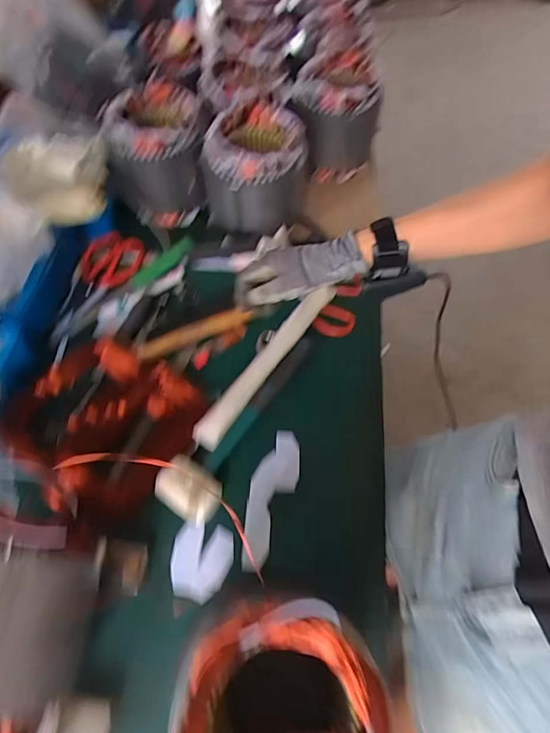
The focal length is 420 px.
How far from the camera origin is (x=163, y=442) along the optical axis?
1.799 ft

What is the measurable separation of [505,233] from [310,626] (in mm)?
372

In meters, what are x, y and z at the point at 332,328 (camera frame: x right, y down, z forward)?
(0.086, -0.056, 0.628)

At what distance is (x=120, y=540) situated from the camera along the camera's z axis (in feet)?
1.52

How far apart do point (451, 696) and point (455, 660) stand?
0.162 feet

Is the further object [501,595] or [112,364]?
[112,364]

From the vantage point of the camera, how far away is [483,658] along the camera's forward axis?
36.8 centimetres

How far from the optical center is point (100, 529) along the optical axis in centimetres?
45.6

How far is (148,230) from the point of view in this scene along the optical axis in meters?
0.68

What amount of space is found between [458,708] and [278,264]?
49.6 cm

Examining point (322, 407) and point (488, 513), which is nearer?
point (488, 513)

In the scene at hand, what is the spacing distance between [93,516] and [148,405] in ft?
0.49

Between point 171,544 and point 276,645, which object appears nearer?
point 276,645

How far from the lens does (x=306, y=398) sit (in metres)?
0.72

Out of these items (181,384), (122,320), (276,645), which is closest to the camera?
(276,645)

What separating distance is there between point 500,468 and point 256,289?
30.8cm

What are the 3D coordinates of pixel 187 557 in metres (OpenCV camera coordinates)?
(-0.099, 0.217, 0.476)

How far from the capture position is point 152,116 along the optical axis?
0.66 metres

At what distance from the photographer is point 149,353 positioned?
1.982ft

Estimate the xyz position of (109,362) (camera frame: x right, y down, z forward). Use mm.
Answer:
(-222, -6, 561)

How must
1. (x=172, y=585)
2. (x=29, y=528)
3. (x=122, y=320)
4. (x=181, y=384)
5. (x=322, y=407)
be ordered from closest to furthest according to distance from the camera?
1. (x=29, y=528)
2. (x=172, y=585)
3. (x=181, y=384)
4. (x=122, y=320)
5. (x=322, y=407)

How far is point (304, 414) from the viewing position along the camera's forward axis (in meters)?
0.73

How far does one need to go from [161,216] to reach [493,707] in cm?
75.6
